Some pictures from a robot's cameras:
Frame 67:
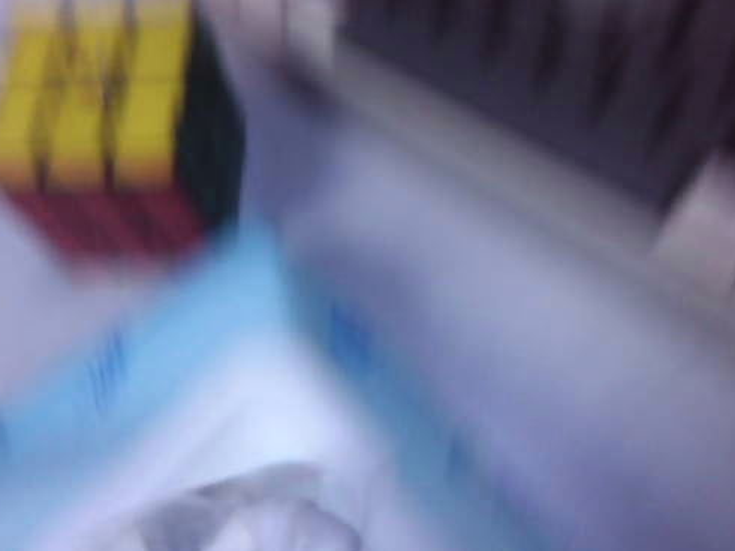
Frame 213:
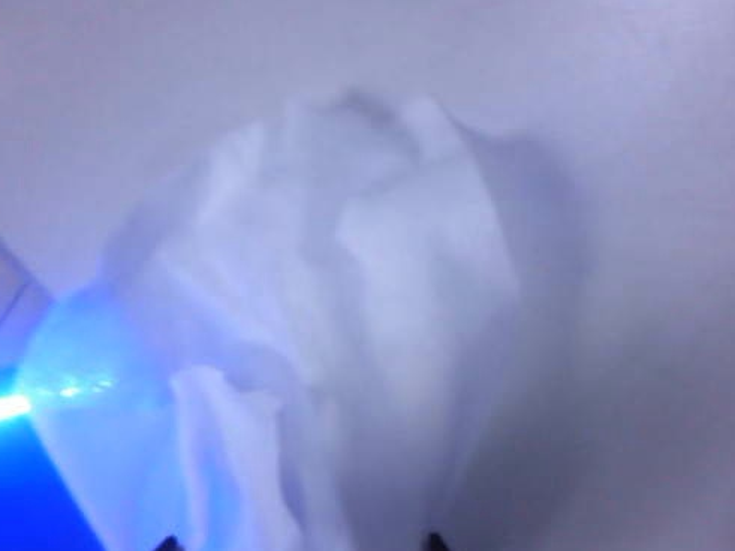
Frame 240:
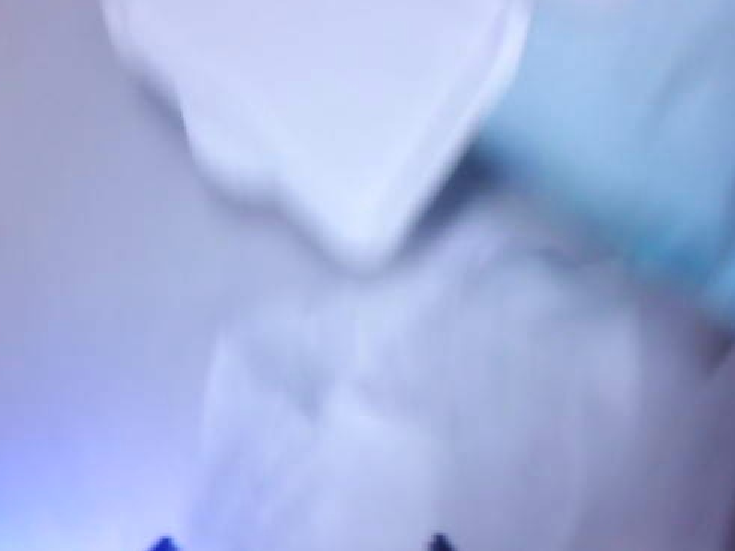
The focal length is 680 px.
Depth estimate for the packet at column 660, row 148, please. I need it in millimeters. The depth of the packet at column 660, row 148 is 129 millimetres.
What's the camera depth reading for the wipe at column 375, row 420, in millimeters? From where the picture was taken, the wipe at column 375, row 420 is about 175 millimetres away.
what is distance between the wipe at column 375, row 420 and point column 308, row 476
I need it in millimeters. Measured point to point, the wipe at column 375, row 420 and point column 308, row 476 are 23 millimetres apart.
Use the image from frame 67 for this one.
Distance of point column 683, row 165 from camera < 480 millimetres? Yes
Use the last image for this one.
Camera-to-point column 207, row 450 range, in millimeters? From the lens, point column 207, row 450 is about 182 millimetres away.
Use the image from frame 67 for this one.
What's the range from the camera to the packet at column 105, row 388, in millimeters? Along the camera's viewing axis, the packet at column 105, row 388 is 188 millimetres out.
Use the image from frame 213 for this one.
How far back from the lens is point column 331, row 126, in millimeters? Point column 331, row 126 is at a depth of 131 millimetres.
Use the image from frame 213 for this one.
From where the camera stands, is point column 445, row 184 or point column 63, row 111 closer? From the camera's viewpoint, the closer of point column 445, row 184 and point column 63, row 111 is point column 445, row 184.
